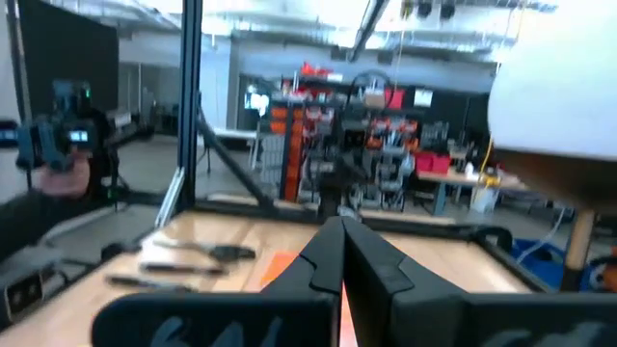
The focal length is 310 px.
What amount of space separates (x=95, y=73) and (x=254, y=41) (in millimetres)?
2359

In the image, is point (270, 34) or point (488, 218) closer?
point (488, 218)

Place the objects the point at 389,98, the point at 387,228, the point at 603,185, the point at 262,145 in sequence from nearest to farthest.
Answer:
1. the point at 603,185
2. the point at 387,228
3. the point at 389,98
4. the point at 262,145

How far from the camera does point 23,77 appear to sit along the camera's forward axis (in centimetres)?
199.5

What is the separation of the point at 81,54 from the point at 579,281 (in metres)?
3.066

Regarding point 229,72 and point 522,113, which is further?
point 229,72

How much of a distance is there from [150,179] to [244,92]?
6.433 feet

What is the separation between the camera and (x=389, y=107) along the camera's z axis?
7.603ft

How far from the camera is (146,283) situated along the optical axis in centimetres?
44.6

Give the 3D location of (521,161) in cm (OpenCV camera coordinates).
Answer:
(19.3, -1.2, 28.1)

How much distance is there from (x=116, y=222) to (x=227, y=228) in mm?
2609

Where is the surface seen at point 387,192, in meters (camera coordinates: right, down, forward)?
(0.587, 0.136, 2.359)

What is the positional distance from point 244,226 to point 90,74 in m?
2.538

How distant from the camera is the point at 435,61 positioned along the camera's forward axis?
4.129 meters

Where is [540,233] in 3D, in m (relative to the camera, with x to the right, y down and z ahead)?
(2.298, 0.592, 3.066)

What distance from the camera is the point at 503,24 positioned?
3.921 metres

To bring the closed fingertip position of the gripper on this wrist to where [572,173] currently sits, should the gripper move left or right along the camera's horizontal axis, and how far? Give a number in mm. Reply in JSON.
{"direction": "right", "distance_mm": 202}

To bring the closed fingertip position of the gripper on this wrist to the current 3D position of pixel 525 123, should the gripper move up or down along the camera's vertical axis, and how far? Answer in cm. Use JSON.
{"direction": "up", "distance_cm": 6.2}

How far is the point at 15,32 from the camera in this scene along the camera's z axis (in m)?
1.933

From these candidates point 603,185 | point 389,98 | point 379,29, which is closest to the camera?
point 603,185

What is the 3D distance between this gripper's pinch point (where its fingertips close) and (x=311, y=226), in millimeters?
656

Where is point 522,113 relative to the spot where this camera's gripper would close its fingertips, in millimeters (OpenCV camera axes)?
(173, -71, 157)

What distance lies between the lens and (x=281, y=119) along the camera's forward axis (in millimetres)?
2758

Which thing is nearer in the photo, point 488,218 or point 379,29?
point 488,218

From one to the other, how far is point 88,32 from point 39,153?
241.5cm

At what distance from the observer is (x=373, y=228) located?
766mm

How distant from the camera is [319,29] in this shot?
424.7 cm
